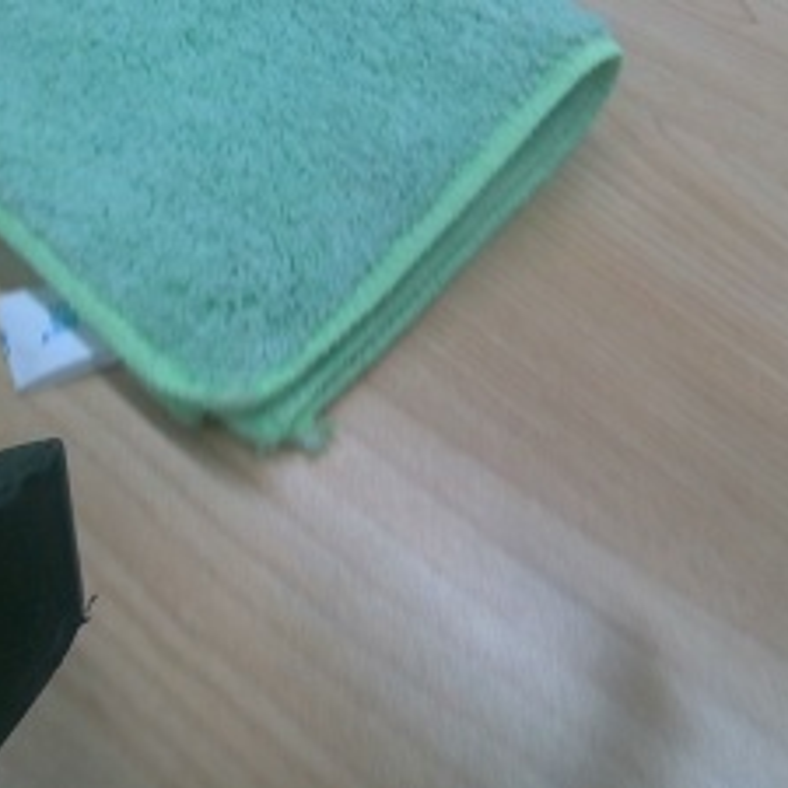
Input: To pick up the small white label, how wide is it across?
Output: 1.6 centimeters.
Input: Please tell me the depth of the lighter green stitched hem at (271,411) as seen from the camera.
A) 29.8 centimeters
B) 14.1 centimeters
Output: B) 14.1 centimeters
Input: What's the distance from my viewpoint to the towel?
A) 15.4 centimeters
B) 3.6 centimeters
C) 32.0 centimeters
D) 7.4 centimeters
Output: A) 15.4 centimeters
Input: I'd like the distance from the camera to the small white label.
A) 14.6 centimeters
B) 32.2 centimeters
Output: A) 14.6 centimeters
